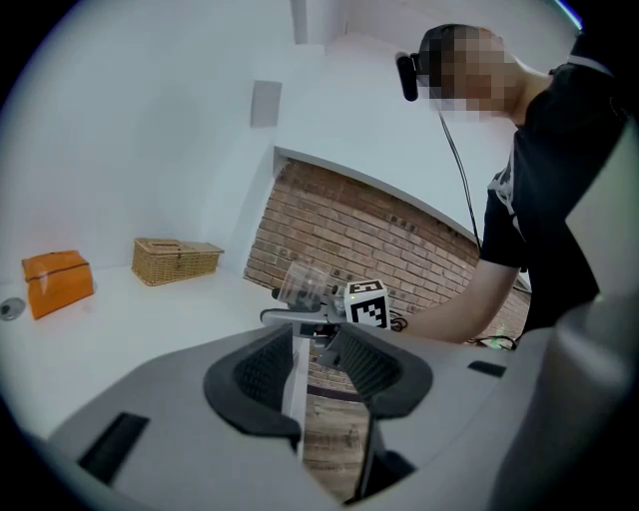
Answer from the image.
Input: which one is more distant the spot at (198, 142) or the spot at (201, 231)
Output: the spot at (201, 231)
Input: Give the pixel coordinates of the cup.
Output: (302, 286)
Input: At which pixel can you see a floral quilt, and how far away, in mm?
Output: not in frame
